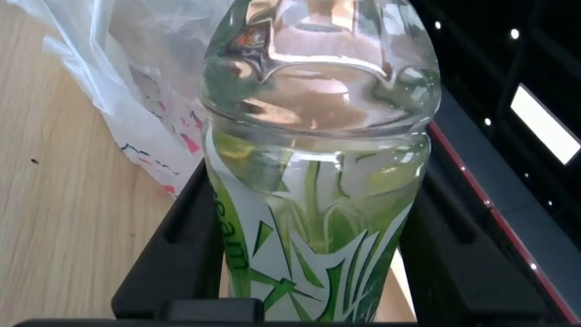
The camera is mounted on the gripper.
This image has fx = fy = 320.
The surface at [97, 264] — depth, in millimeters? 231 mm from the camera.
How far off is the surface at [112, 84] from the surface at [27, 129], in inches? I'd say 4.4 in.
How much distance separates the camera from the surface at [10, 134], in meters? It's 0.216 m away.
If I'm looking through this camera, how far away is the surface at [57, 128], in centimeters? Looks like 25.5 cm.
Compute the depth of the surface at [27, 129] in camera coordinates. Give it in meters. 0.231 m, roughly.
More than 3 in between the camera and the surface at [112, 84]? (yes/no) yes
